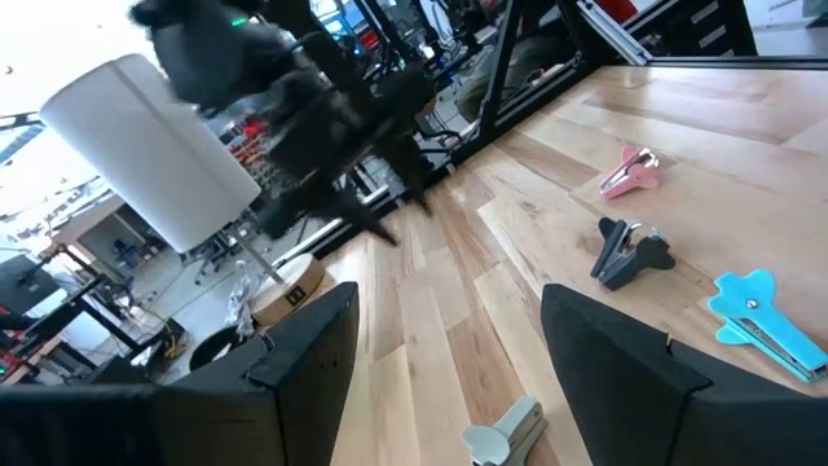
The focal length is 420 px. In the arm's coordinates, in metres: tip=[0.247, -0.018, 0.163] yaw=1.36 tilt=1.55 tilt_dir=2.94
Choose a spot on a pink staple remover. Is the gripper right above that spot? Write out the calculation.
Pink staple remover: at (637, 172)
Spot straight below the gripper: below the image
Offset right in the image ≈ 0.143 m
Offset up in the image ≈ 0.279 m
Image right, in the arm's axes = (cos(yaw), sin(yaw)) = (cos(1.36), sin(1.36)) = (0.209, 0.978)
Image up, in the arm's axes = (-sin(yaw), cos(yaw)) = (-0.978, 0.209)
Move = offset right · image right + offset up · image up = 0.143 · (0.209, 0.978) + 0.279 · (-0.978, 0.209) = (-0.243, 0.198) m
Target = tip + move = (0.247, -0.018) + (-0.243, 0.198) = (0.004, 0.180) m
Distance to move = √((-0.243)² + 0.198²) = 0.313 m
Lined up (within 0.02 m)? 0.313 ≥ 0.02, so no
